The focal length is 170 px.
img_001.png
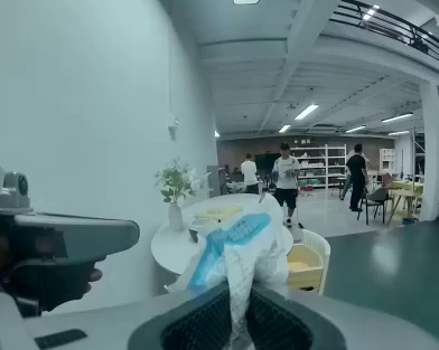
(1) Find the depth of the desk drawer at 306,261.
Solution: The distance from the camera to the desk drawer at 306,261 is 0.687 m.
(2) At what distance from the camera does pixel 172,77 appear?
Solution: The distance between the lens and pixel 172,77 is 1.147 m.
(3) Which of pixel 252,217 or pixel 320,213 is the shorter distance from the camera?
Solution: Looking at pixel 252,217 and pixel 320,213, what sits nearer the lens is pixel 252,217.
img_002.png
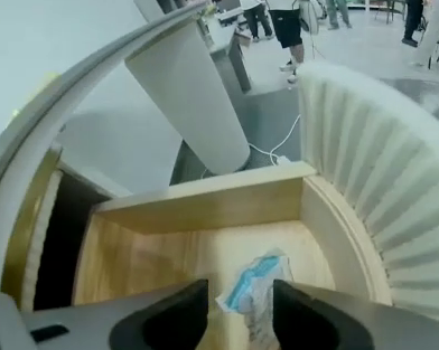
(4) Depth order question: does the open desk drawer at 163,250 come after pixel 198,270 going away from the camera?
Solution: yes
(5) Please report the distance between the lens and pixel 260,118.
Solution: The range from the camera to pixel 260,118 is 1.207 m.
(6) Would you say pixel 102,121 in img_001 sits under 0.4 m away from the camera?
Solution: no
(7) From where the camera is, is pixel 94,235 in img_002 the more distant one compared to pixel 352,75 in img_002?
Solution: yes
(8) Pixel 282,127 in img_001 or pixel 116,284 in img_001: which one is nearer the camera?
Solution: Between pixel 116,284 in img_001 and pixel 282,127 in img_001, the nearer to the camera turns out to be pixel 116,284 in img_001.
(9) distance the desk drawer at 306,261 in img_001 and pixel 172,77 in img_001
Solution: Measured point to point, the desk drawer at 306,261 in img_001 and pixel 172,77 in img_001 are 1.423 m apart.
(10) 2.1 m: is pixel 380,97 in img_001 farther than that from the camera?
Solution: yes
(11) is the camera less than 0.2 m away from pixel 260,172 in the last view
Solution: yes
